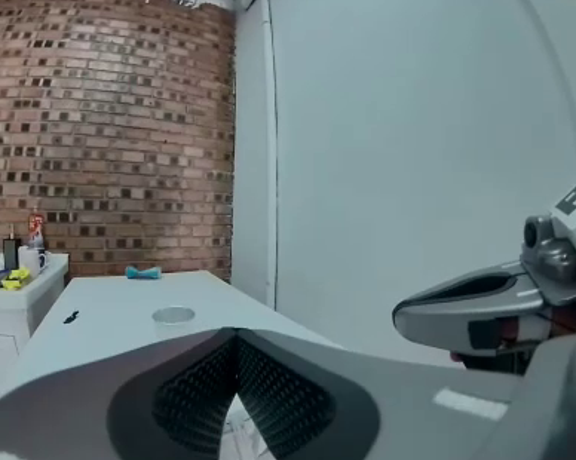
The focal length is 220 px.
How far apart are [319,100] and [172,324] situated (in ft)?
2.60

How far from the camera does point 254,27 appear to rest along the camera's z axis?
100.6 centimetres

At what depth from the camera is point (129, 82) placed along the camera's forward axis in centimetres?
81.5

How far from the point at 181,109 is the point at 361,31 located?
36.22 inches

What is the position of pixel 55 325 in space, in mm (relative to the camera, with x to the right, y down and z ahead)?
(-504, 232, 313)

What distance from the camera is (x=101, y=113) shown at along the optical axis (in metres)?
0.75

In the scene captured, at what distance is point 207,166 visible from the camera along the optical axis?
1116 mm

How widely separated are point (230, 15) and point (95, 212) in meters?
1.59

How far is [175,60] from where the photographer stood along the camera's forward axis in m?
0.96

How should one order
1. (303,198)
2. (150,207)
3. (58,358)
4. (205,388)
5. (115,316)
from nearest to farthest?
(205,388), (58,358), (115,316), (303,198), (150,207)

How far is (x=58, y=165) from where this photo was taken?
25.40 inches

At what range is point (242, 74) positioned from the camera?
1123 millimetres

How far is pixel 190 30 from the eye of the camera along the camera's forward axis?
0.99m

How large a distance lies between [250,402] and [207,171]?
1.18m

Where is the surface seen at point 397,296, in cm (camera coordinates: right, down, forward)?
(28.1, 16.7, 55.9)

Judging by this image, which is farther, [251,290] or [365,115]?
[251,290]

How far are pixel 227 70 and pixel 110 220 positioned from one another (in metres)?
1.12

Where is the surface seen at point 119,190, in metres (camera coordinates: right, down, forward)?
(-0.775, -0.183, 0.839)

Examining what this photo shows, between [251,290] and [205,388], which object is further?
[251,290]

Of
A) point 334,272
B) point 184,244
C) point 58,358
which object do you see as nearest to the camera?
point 58,358

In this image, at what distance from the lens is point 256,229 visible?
1.04 metres

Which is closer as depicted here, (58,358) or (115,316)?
(58,358)

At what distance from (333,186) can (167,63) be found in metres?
1.13
